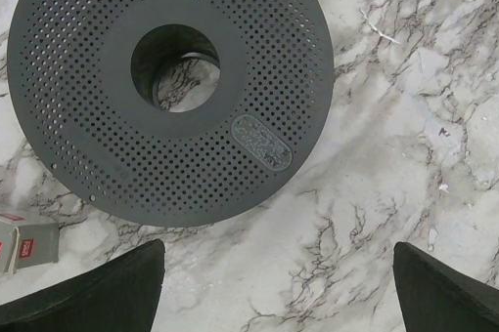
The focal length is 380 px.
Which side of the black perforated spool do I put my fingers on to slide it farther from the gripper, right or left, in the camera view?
right
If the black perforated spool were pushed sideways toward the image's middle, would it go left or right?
right
